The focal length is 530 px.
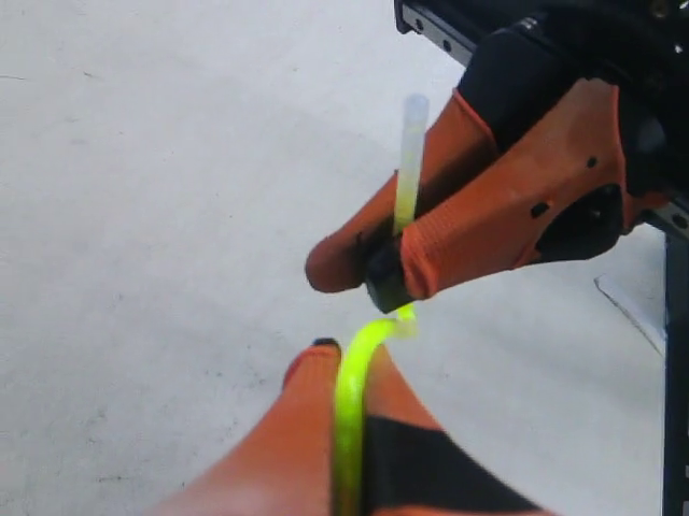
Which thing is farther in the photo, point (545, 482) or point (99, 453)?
point (545, 482)

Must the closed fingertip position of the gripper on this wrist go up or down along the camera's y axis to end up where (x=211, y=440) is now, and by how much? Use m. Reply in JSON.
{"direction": "down", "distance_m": 0.080}

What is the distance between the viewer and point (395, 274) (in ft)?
0.487

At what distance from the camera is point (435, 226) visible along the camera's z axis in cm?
14.7

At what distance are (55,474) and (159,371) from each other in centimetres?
6.9

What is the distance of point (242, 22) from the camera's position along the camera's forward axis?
20.90 inches

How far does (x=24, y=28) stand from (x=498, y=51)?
447 millimetres

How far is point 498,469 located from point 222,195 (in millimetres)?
260

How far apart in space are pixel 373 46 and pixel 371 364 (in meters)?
0.508

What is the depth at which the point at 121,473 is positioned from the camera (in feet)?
0.888

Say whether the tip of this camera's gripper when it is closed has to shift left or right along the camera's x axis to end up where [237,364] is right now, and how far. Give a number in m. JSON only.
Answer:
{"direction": "left", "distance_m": 0.065}

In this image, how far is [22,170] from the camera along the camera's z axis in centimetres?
36.9

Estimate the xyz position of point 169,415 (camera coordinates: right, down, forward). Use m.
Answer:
(-0.095, 0.100, 0.293)

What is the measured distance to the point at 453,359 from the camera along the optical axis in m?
0.356

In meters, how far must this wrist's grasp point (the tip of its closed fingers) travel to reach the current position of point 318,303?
0.237

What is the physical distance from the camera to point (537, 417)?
34.5cm

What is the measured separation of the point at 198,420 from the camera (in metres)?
0.294

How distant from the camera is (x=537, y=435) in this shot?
337mm

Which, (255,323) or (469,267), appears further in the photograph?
(255,323)

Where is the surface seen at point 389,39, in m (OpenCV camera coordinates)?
(0.050, -0.210, 0.573)

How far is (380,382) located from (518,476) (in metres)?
0.272

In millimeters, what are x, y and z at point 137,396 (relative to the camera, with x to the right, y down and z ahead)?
(-114, 90, 295)

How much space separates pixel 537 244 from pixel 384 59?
429 mm

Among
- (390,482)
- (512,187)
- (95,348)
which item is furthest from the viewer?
(95,348)

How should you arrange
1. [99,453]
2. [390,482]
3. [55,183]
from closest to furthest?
[390,482] → [99,453] → [55,183]

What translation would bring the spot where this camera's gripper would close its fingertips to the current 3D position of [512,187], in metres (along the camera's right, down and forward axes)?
(0.045, -0.045, 0.027)
